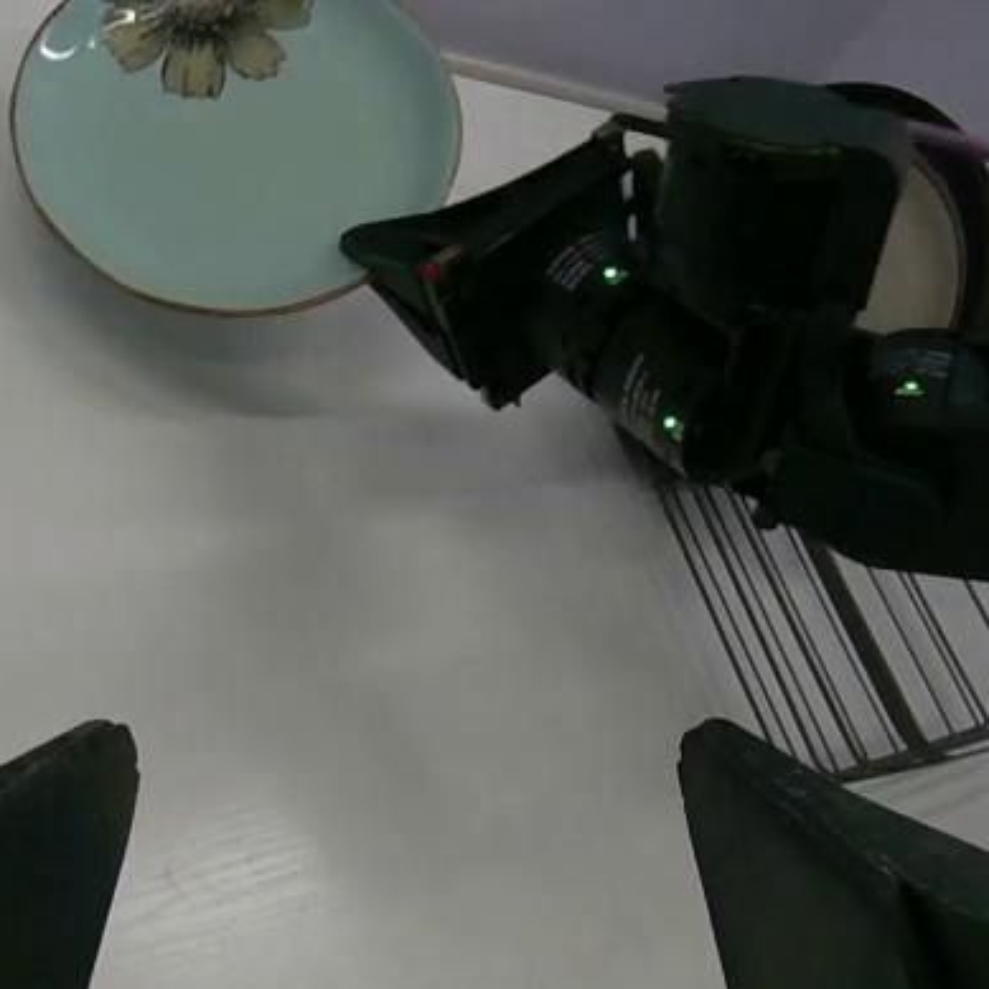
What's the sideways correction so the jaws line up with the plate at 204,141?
0.105 m left
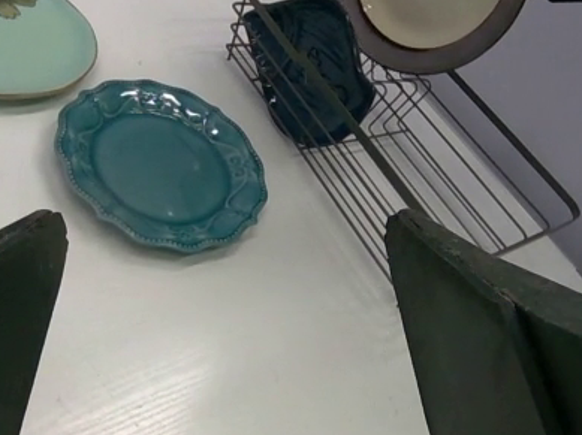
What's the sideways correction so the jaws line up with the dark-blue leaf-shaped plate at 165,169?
0.071 m left
